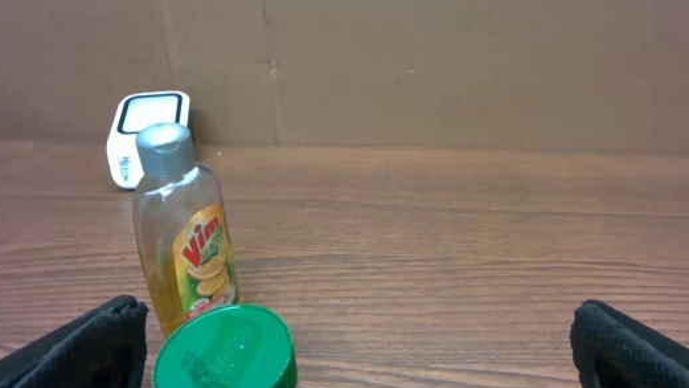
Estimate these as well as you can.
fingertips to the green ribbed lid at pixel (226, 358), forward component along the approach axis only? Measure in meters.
approx. 0.076 meters
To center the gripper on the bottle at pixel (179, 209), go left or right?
left
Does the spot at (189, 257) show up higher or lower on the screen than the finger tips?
higher
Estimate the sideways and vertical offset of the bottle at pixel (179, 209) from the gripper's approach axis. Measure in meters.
left by 0.116 meters; down by 0.064 meters
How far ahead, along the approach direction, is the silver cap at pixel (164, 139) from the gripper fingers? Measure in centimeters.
approx. 16.2 centimeters
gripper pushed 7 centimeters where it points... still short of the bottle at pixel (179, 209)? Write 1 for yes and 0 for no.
1
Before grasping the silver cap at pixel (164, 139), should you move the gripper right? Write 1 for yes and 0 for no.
0
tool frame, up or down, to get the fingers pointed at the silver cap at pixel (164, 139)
down
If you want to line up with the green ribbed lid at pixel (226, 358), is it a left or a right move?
left
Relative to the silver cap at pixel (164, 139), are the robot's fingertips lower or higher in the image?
lower
